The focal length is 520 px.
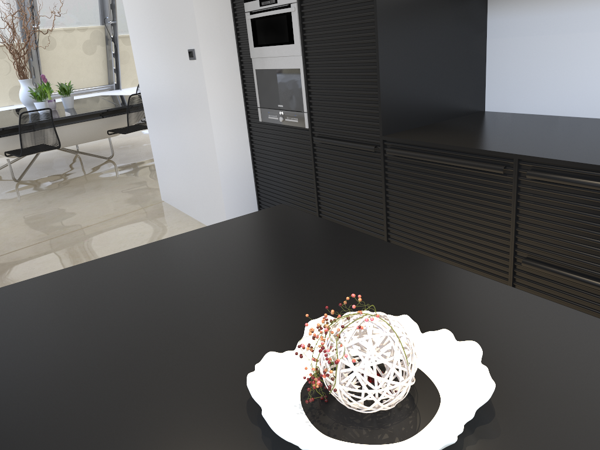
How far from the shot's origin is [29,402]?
0.84 meters

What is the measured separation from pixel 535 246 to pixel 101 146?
7.82 metres

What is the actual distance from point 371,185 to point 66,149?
577cm

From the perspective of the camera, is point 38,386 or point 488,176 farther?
point 488,176

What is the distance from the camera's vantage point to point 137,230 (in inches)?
169

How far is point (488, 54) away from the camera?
9.60 ft

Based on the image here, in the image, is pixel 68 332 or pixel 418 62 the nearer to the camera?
pixel 68 332

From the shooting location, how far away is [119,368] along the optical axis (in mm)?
906

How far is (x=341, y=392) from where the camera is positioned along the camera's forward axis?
71 centimetres

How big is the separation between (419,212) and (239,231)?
1.32m

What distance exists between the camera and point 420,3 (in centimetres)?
257

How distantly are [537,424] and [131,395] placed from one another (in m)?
0.60

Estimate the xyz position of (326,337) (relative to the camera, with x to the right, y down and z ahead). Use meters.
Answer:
(0.04, 0.16, 0.74)

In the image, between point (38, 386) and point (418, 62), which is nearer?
point (38, 386)

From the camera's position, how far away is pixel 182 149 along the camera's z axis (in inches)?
166

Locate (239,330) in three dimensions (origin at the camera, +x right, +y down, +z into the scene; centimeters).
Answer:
(-11, 20, 99)

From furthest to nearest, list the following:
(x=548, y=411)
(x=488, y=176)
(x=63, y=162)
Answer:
1. (x=63, y=162)
2. (x=488, y=176)
3. (x=548, y=411)

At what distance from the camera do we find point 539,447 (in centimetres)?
65

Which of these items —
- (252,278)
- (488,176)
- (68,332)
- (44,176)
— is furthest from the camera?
(44,176)

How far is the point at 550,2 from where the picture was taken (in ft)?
8.42

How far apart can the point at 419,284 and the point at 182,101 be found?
3257mm

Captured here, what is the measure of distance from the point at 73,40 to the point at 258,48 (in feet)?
24.7

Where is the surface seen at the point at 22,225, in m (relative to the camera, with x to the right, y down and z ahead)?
(-2.52, 0.01, 4.73)
